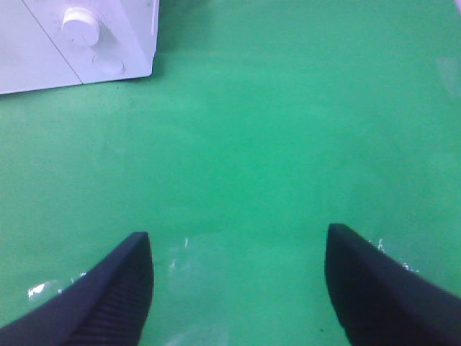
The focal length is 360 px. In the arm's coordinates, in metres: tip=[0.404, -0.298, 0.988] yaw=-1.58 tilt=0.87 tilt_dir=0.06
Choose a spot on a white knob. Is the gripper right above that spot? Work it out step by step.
White knob: at (81, 28)
Spot straight below the gripper: (244, 320)
Gap right in the picture ≈ -0.157 m
Gap up in the picture ≈ 0.264 m
Picture right, in the arm's axes = (cos(yaw), sin(yaw)) = (cos(-1.58), sin(-1.58)) = (-0.009, -1.000)
Picture up, in the arm's axes = (-sin(yaw), cos(yaw)) = (1.000, -0.009)
Move = gap right * picture right + gap up * picture up = -0.157 * (-0.009, -1.000) + 0.264 * (1.000, -0.009) = (0.265, 0.155) m
New position = tip + move = (0.404, -0.298) + (0.265, 0.155) = (0.669, -0.143) m
Distance to move = sqrt(0.265^2 + 0.155^2) = 0.307 m
Lined up (within 0.02 m)? 0.307 >= 0.02, so no
